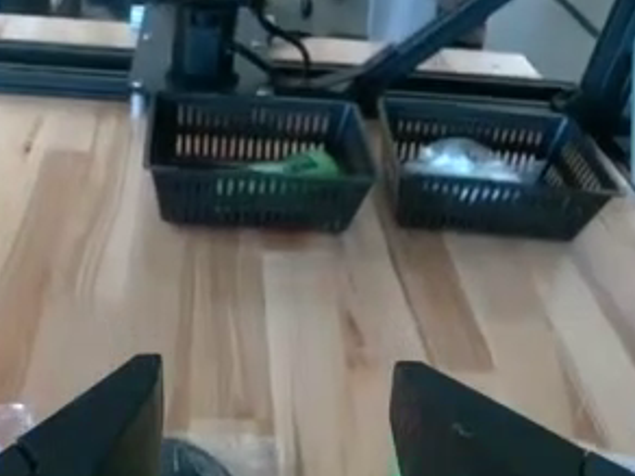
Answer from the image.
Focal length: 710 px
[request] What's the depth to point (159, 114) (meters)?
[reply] 0.524 m.
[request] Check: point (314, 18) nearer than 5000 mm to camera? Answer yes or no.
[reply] Yes.
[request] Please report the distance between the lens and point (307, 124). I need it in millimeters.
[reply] 554 mm.
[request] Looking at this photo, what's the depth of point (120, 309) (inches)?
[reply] 16.0 in.
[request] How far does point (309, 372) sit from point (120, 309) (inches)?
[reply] 4.6 in.
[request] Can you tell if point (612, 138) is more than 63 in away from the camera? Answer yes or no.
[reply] No.
